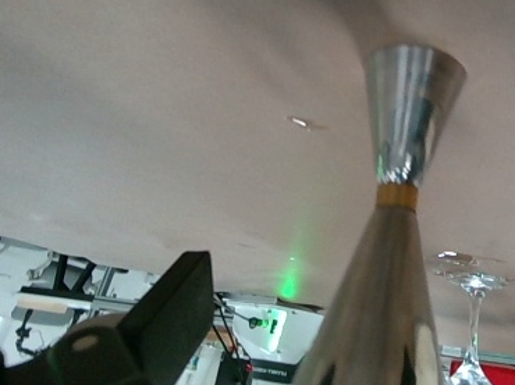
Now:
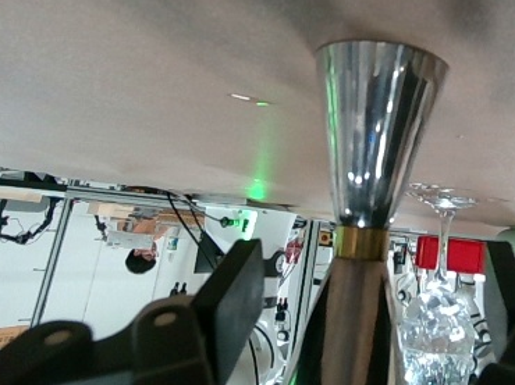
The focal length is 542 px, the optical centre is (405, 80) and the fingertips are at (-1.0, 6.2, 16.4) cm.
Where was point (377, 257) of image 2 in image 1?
[411, 208]
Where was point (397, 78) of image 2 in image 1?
[427, 73]
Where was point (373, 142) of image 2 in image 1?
[407, 116]
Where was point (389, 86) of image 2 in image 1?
[421, 79]
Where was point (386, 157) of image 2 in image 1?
[416, 128]
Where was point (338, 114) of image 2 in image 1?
[381, 101]
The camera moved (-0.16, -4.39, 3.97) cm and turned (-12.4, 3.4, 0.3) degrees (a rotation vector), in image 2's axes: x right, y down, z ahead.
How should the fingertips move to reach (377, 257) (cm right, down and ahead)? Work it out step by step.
In image 1: (411, 208)
Lens distortion: small
Without the rotation = (411, 208) rotated by (12.4, -3.4, -0.3) degrees = (379, 88)
Disparity in y = 88 - 257 = -169 px
Pixels from centre = 88 - 80 = 8 px
Depth = (focal length * move down - pixels from centre * move ahead) / disparity = (542 * (-4.39) - 8 * 3.97) / (-169) = (-2379.38 - 31.76) / (-169) = -2411.14 / (-169) = 14.3 cm
Right of the camera = (x - centre x) * depth / focal length = (377 - 405) * 14.3 / 542 = -0.7 cm
Down from the camera = (y - centre y) * depth / focal length = (257 - 80) * 14.3 / 542 = 4.7 cm
Offset = (right, down, depth) - fingertips = (-0.7, 4.7, 14.3) - (-1.0, 6.2, 16.4) = (0.3, -1.5, -2.1) cm
Would the fingertips close on that exact spot? maybe
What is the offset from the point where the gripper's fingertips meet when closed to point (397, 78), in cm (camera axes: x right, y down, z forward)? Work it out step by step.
In image 1: (427, 73)
Lens distortion: small
Without the rotation = (427, 73) rotated by (12.4, -3.4, -0.3) degrees = (395, -47)
Disparity in y = -47 - 78 = -125 px
Pixels from centre = -47 - 80 = -127 px
Depth = (focal length * move down - pixels from centre * move ahead) / disparity = (542 * (-4.39) - (-127) * 3.97) / (-125) = (-2379.38 - (-504.19)) / (-125) = -1875.19 / (-125) = 15.0 cm
Right of the camera = (x - centre x) * depth / focal length = (397 - 405) * 15.0 / 542 = -0.2 cm
Down from the camera = (y - centre y) * depth / focal length = (78 - 80) * 15.0 / 542 = -0.1 cm
Offset = (right, down, depth) - fingertips = (-0.2, -0.1, 15.0) - (-1.0, 6.2, 16.4) = (0.8, -6.3, -1.4) cm
Would the fingertips close on that exact spot? no
